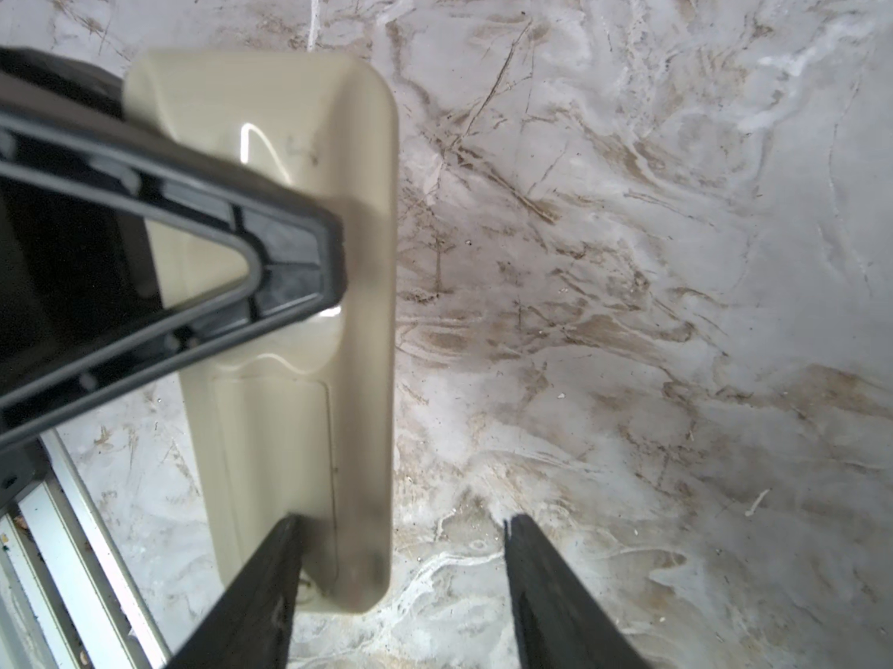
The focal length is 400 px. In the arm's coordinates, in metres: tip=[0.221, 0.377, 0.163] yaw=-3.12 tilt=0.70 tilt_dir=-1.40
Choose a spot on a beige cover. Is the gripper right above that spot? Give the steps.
Beige cover: pixel (286, 400)
Spot straight below the gripper: (404, 529)
Offset right in the picture: about -0.020 m
Offset up in the picture: about 0.029 m
Picture right, in the arm's axes = (cos(yaw), sin(yaw)) = (cos(-3.12), sin(-3.12)) = (-1.000, -0.022)
Picture up, in the arm's axes = (-sin(yaw), cos(yaw)) = (0.022, -1.000)
Move = offset right * picture right + offset up * picture up = -0.020 * (-1.000, -0.022) + 0.029 * (0.022, -1.000) = (0.021, -0.029) m
New position = tip + move = (0.221, 0.377) + (0.021, -0.029) = (0.242, 0.348) m
Distance to move = sqrt(0.021^2 + (-0.029)^2) = 0.036 m
Lined up (within 0.02 m)? 0.036 >= 0.02, so no
